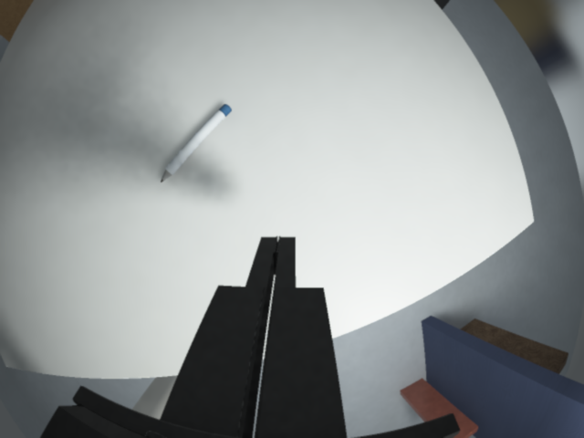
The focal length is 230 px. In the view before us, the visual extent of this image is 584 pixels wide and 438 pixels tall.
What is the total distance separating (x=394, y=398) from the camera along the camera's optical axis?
106.3 centimetres

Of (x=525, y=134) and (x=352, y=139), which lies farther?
(x=525, y=134)

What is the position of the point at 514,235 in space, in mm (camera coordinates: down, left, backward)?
(26, -337, -242)

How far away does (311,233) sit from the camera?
0.211 m

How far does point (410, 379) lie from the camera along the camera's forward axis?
1078 millimetres

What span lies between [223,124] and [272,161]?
0.205ft

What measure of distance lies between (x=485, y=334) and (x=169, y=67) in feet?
5.625

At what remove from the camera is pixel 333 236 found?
0.700 ft

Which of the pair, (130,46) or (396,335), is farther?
(396,335)

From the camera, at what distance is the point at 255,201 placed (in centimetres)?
20.8

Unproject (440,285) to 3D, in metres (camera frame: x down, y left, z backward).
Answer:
(0.075, -0.169, -0.223)

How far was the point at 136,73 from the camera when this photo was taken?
0.658 feet

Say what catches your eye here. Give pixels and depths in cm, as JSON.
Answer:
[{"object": "pen", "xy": [195, 140], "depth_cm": 19.5}]

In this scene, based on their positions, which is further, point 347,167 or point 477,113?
point 477,113

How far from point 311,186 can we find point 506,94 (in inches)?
100.27

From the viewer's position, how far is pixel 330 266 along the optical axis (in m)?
0.212

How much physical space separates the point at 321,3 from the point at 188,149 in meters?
0.278

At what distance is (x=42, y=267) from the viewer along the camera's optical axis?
0.175m
